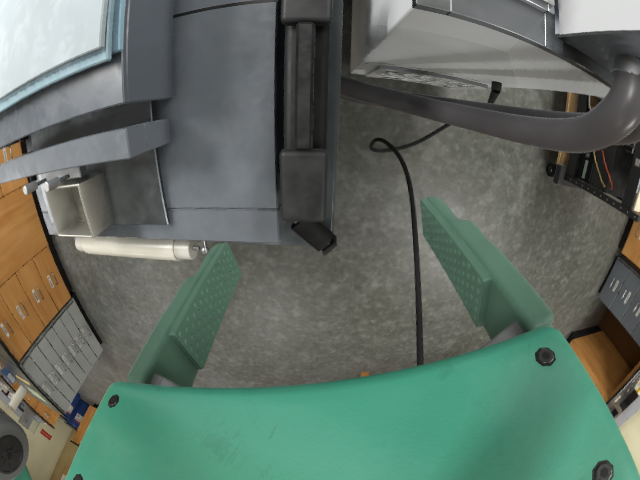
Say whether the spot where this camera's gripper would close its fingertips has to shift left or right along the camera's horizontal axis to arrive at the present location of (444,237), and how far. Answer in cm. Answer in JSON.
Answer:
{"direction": "right", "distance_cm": 4.9}

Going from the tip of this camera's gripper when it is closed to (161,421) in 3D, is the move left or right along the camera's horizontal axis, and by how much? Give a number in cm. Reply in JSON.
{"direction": "left", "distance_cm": 3.5}

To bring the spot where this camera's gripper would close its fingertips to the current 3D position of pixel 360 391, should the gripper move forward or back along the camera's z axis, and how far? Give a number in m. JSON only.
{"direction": "back", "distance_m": 0.104}

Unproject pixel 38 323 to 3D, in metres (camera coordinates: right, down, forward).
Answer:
(-2.074, 0.615, 1.217)

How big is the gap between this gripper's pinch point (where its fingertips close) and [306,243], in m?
0.590

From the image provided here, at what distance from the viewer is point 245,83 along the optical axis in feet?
1.253

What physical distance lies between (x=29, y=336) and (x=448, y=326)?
10.013 feet

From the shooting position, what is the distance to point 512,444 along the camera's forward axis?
0.025 m

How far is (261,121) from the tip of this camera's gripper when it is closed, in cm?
34.2

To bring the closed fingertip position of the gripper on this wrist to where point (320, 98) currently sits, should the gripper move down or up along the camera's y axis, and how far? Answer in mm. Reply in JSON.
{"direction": "up", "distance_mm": 197}

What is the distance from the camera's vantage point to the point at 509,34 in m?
0.213

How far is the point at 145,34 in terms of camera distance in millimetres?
264

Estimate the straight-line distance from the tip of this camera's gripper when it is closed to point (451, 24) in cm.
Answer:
33.9

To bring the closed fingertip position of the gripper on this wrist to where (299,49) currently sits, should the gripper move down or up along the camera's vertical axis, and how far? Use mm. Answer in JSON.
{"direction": "up", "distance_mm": 242}

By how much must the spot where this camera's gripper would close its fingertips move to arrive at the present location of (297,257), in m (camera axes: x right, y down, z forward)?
(-0.124, 0.095, 1.343)

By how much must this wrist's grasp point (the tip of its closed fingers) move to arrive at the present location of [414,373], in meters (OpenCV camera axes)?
(0.014, 0.024, -0.104)

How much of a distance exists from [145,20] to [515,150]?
157.4cm

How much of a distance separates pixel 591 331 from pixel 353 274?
9.318 ft

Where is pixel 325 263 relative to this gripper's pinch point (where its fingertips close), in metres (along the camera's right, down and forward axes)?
(0.028, 0.128, 1.358)

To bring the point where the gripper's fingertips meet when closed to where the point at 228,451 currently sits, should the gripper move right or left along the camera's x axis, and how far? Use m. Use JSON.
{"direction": "left", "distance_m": 0.018}
